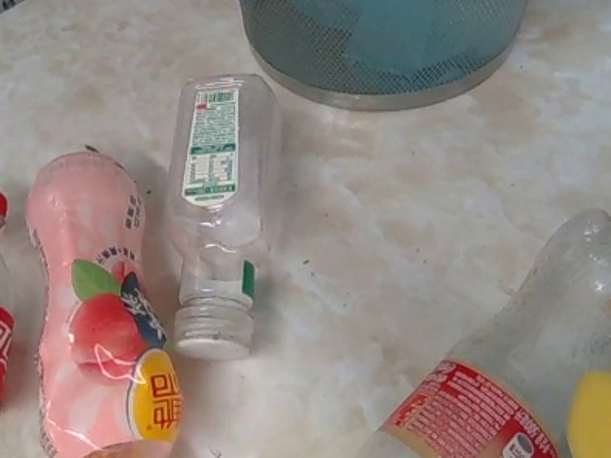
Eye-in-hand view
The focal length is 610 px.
Which side of the pink bottle at (x=109, y=390) would I tap, right or left as seen in the image, to move it closer to the small bottle at (x=226, y=143)?
left
After flipping this image so left swaps with right, is the pink bottle at (x=109, y=390) on the left or right?
right
